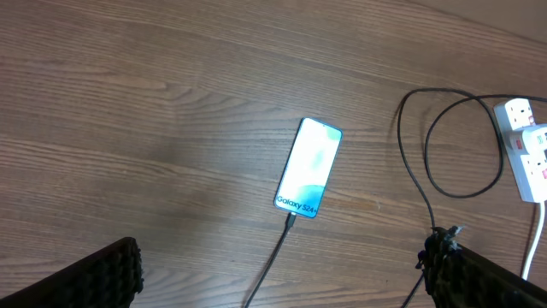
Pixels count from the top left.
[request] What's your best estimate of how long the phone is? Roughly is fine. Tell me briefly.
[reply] Around 156 mm long.
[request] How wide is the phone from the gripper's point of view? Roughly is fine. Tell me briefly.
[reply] About 76 mm across.
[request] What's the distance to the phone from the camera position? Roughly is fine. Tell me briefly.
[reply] 464 mm.
